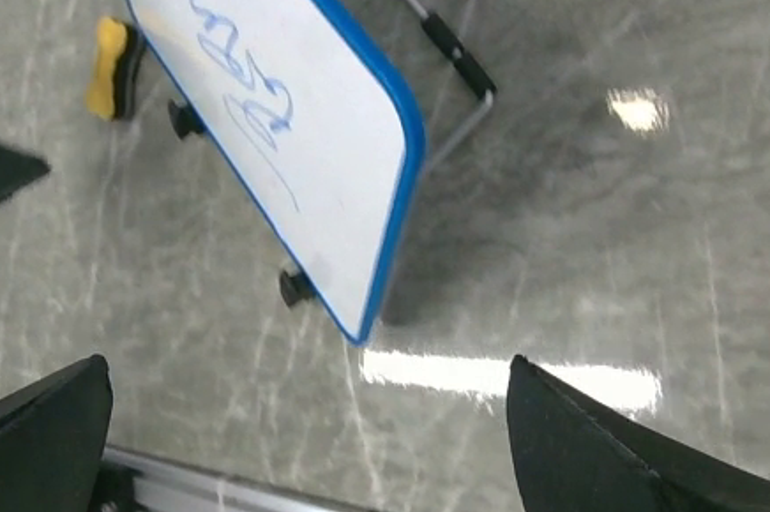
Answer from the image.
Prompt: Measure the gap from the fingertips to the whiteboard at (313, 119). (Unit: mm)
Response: 160

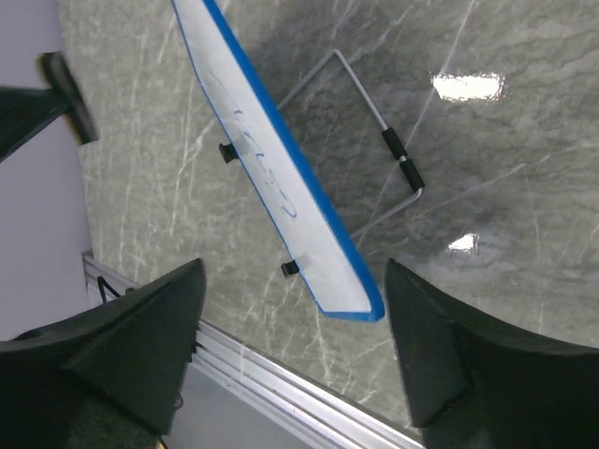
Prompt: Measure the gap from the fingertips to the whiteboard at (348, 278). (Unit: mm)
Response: 48

